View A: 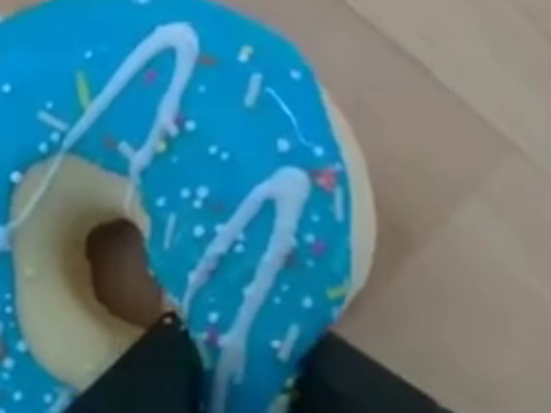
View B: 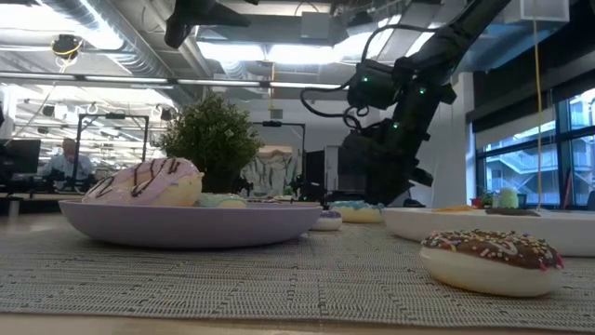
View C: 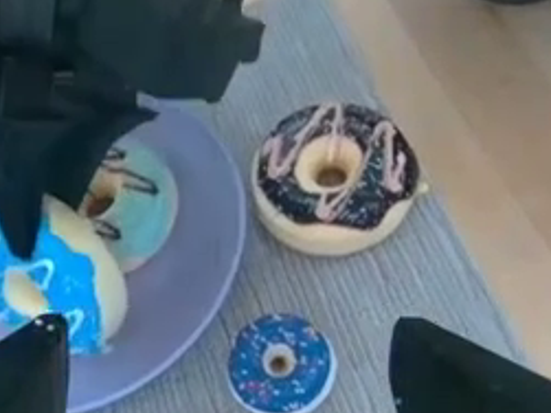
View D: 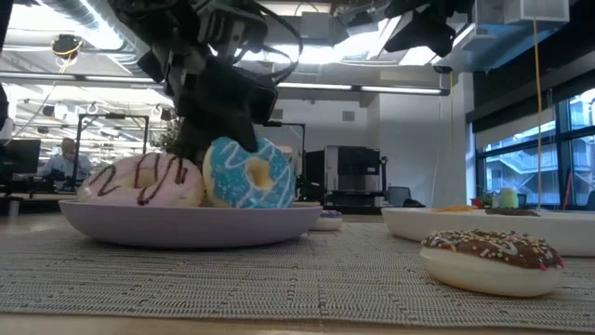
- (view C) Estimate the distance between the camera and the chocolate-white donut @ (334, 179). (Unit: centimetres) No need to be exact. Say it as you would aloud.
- thirty-eight centimetres
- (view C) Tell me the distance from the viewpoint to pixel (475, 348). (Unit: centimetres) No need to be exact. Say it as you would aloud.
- ten centimetres
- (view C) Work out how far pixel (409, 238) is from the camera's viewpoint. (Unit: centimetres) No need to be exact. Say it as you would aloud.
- thirty-seven centimetres
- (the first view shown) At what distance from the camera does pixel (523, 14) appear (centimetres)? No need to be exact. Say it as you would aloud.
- thirteen centimetres
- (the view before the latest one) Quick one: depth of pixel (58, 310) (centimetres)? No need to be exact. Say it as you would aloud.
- thirty-two centimetres
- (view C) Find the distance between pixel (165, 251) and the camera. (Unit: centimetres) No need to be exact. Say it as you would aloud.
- thirty-seven centimetres
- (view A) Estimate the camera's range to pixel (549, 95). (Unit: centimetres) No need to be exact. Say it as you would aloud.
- twelve centimetres
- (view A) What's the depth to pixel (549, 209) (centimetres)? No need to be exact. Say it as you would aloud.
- twelve centimetres
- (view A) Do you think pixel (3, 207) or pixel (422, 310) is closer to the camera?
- pixel (3, 207)
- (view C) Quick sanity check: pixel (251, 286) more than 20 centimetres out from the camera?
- yes
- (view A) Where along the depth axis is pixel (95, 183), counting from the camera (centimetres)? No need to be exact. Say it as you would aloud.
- ten centimetres
